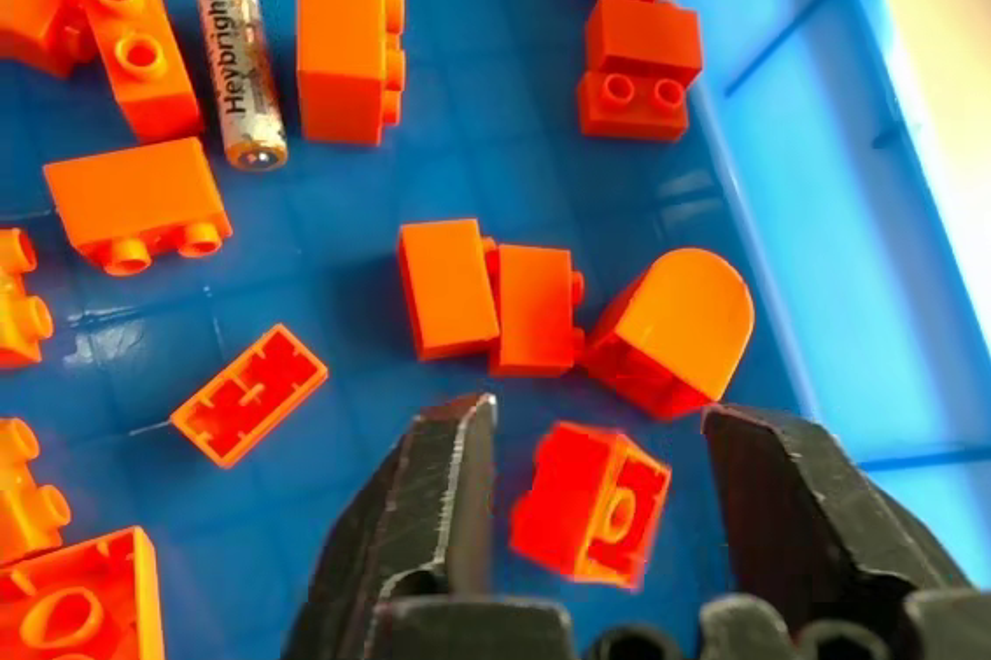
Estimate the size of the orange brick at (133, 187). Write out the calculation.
Real size ≈ 2.2 cm
Edges: (124, 150), (151, 254)
Apparent size = √((151 − 124)² + (254 − 150)²) = 107 px
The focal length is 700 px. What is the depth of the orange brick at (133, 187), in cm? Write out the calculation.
Distance from the camera = focal length × real size / apparent size = 700 × 2.2 / 107 = 14.4 cm
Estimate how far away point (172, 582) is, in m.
0.145
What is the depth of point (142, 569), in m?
0.134
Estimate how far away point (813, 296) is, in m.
0.184
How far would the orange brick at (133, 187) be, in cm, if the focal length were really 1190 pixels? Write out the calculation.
Distance from the camera = focal length × real size / apparent size = 1190 × 2.2 / 107 = 24.5 cm
